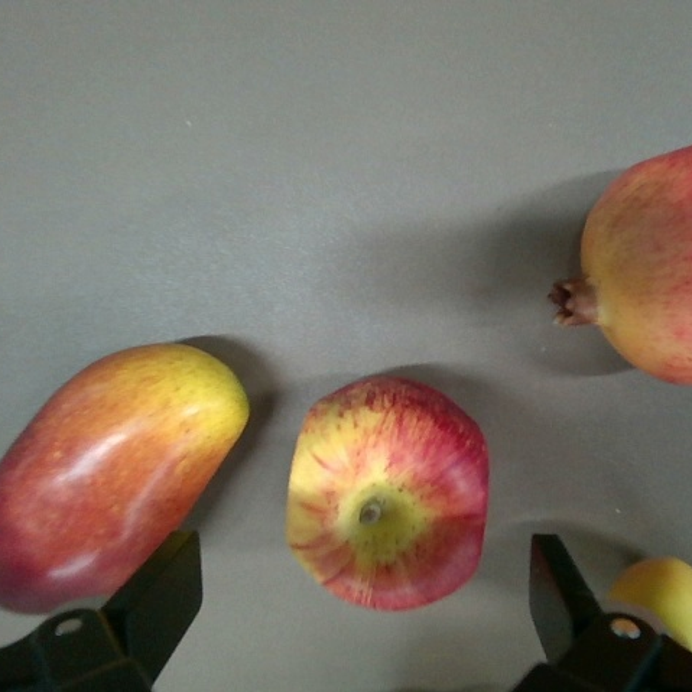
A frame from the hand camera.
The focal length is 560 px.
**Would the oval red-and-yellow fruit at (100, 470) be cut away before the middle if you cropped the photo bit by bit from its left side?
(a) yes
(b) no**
(a) yes

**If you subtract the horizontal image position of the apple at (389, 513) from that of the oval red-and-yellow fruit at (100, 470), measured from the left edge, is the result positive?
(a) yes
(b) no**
(b) no

